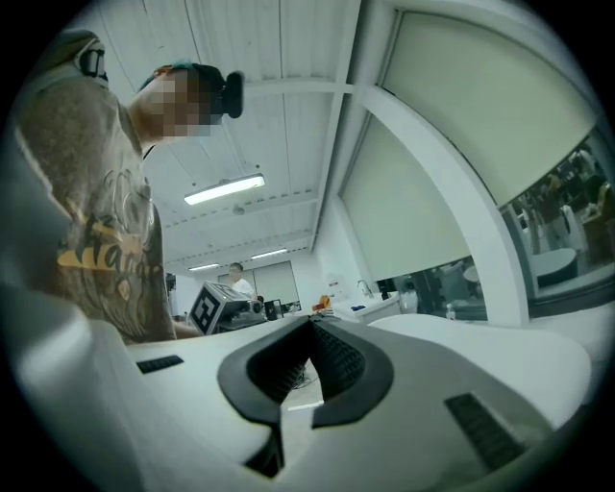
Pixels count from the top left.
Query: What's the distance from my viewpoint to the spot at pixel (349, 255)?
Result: The spot at pixel (349, 255) sits 2.33 m from the camera.
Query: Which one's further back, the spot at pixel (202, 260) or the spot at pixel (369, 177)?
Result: Between the spot at pixel (202, 260) and the spot at pixel (369, 177), the more distant from the lens is the spot at pixel (202, 260).
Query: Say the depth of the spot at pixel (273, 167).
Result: The range from the camera to the spot at pixel (273, 167) is 2.04 m.
